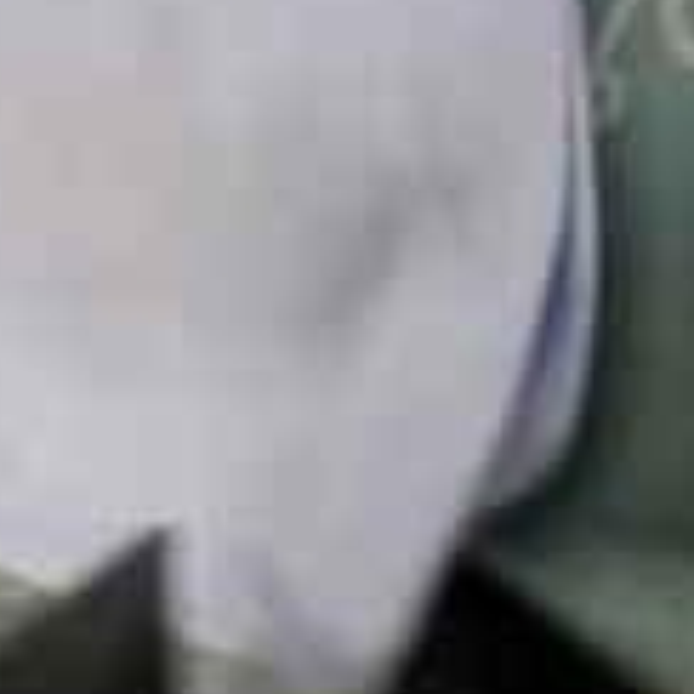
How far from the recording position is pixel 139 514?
19.4cm

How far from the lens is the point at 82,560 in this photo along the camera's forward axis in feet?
0.69

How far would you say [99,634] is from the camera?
151 millimetres

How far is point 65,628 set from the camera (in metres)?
0.15
